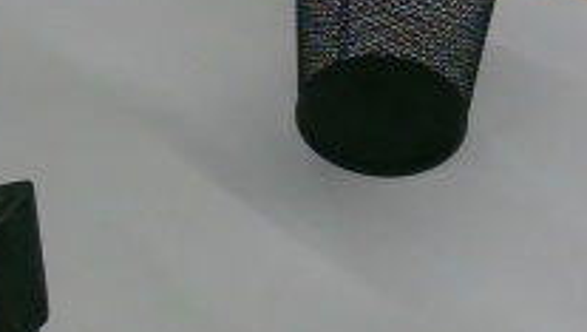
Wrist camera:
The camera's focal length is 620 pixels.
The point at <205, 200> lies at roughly 11 inches from the camera.
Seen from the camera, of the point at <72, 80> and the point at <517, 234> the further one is the point at <72, 80>.
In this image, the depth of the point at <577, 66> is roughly 13 inches.
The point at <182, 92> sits 13 inches from the camera.
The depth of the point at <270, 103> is 12 inches.
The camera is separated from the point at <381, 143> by 11 inches.
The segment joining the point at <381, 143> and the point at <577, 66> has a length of 5 inches.
